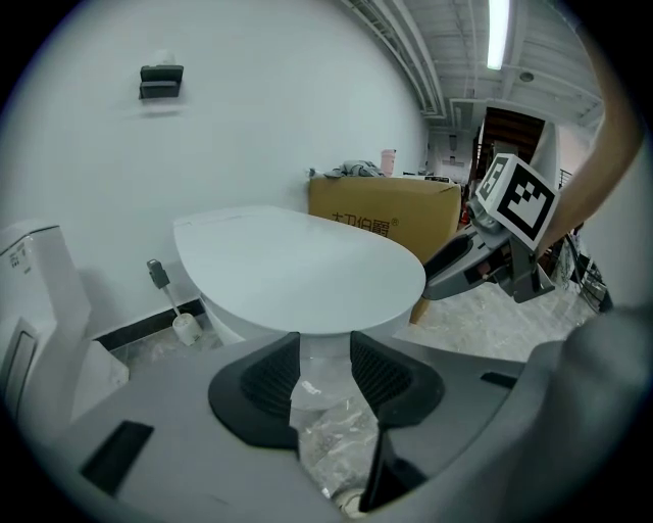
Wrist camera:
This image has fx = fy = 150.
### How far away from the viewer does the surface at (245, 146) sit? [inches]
23.4 inches

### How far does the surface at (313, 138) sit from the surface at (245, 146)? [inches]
18.2 inches

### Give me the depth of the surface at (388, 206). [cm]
63.5 centimeters

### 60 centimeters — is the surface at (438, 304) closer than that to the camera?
Nope

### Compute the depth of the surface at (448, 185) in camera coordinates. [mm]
446 millimeters

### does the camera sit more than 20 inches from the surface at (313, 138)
Yep

